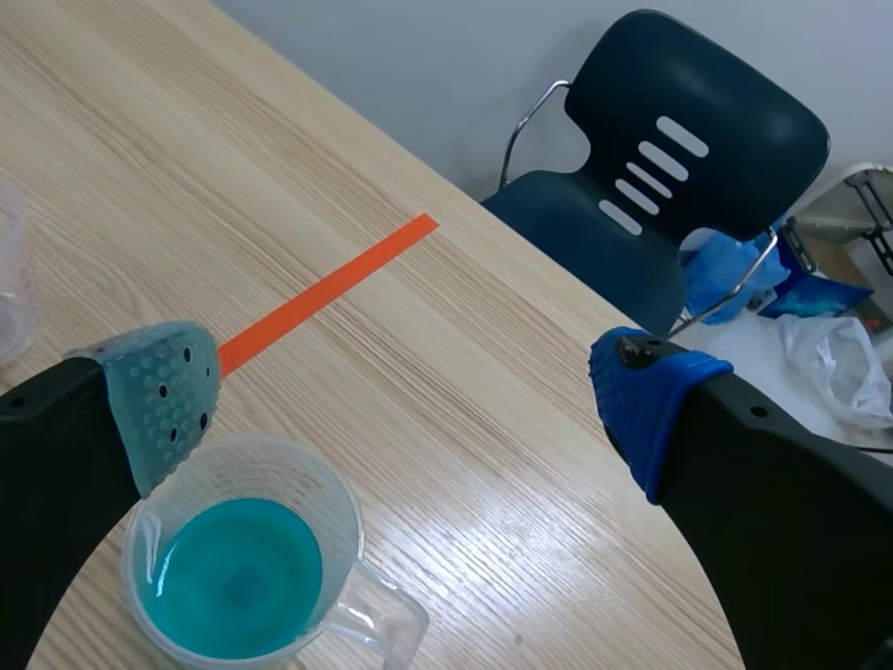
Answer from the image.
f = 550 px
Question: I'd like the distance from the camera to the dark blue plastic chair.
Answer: Approximately 41.1 inches.

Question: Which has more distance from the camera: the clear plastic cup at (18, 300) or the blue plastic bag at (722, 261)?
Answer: The blue plastic bag.

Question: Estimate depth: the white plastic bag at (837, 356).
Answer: Approximately 82.4 inches.

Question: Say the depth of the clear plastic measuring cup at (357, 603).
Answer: Approximately 11.6 inches.

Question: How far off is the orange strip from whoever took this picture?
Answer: Approximately 14.3 inches.

